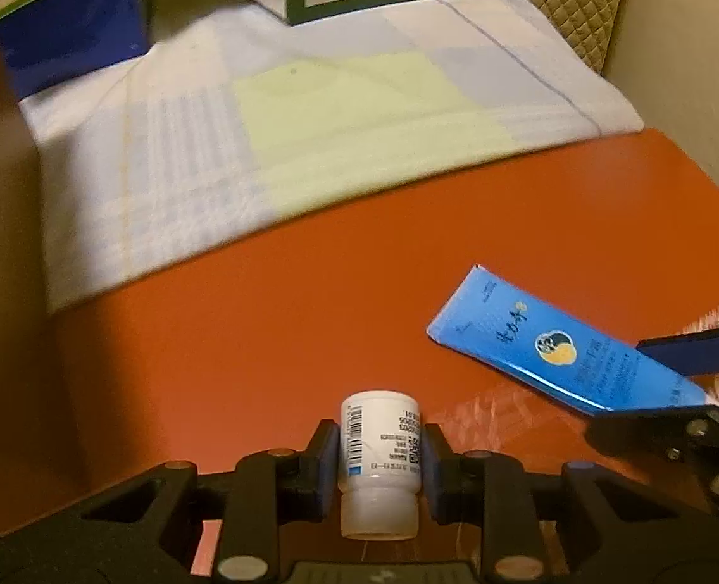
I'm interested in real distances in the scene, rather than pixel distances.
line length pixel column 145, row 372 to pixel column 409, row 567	159mm
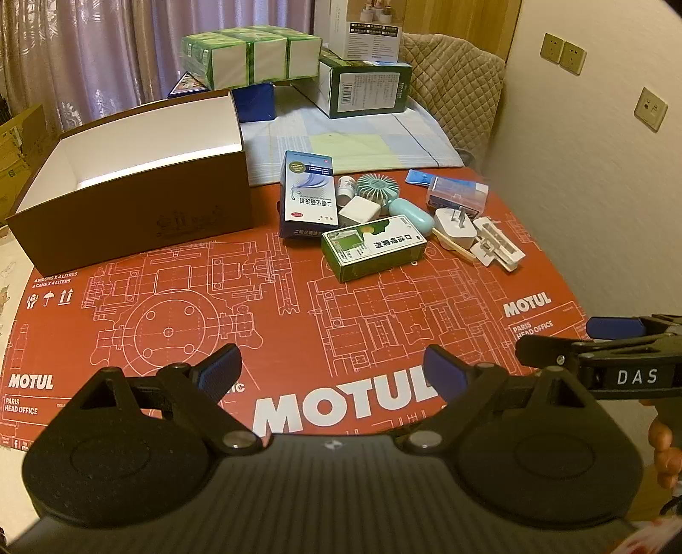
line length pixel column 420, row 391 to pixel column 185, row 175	336mm
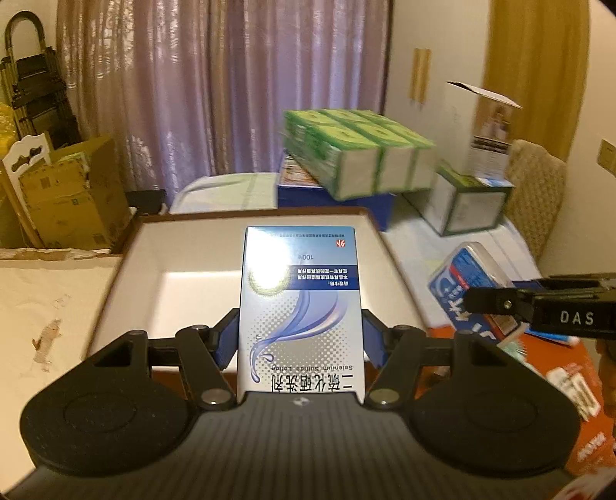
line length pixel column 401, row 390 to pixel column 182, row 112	1643mm
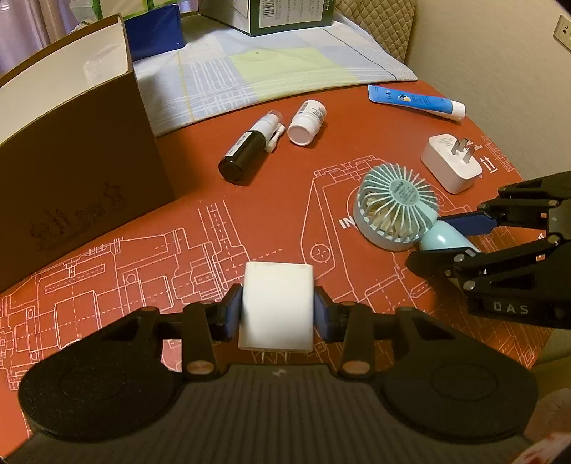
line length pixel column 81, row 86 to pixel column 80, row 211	242mm
